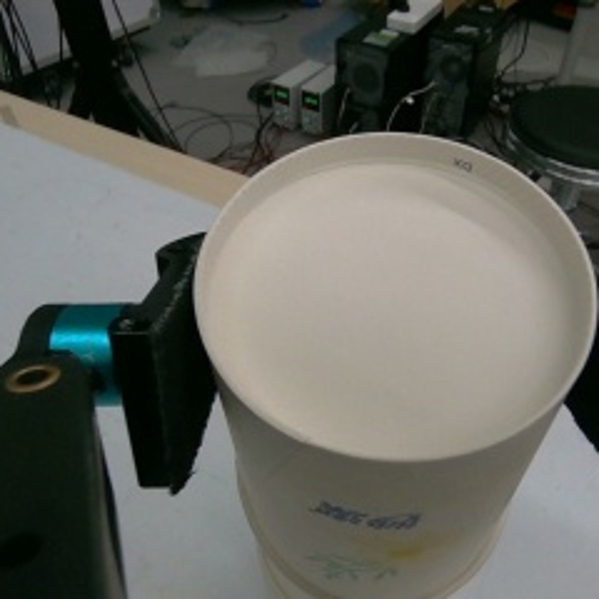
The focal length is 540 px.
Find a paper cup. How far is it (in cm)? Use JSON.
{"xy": [398, 303], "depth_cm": 9.0}
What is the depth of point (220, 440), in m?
0.331
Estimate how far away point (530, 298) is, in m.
0.089
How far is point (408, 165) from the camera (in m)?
0.107
